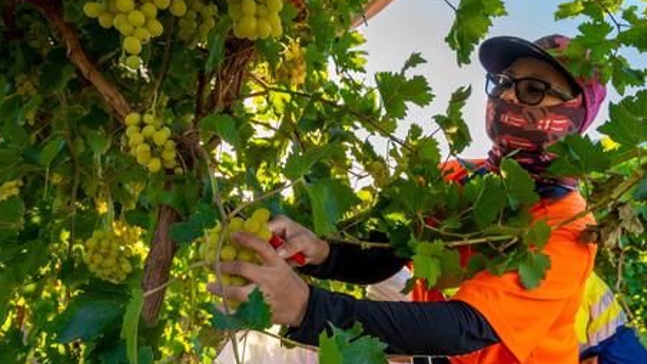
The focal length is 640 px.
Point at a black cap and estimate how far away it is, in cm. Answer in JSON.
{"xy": [524, 49], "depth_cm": 124.7}
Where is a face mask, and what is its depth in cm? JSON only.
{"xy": [531, 133], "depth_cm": 118.7}
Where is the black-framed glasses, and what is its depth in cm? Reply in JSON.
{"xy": [523, 88], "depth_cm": 121.2}
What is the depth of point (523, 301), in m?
0.954
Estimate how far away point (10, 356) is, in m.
0.923
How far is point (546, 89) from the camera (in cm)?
119.6
